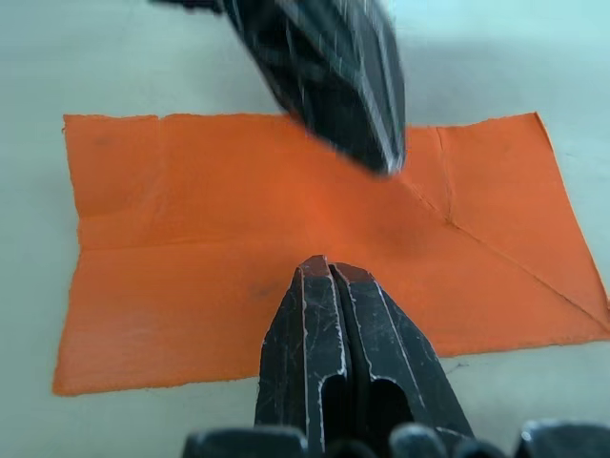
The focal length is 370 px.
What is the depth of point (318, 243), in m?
0.11
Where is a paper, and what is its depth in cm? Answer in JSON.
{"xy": [181, 239], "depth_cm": 11.6}
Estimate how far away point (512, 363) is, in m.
0.10
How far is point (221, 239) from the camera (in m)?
0.12
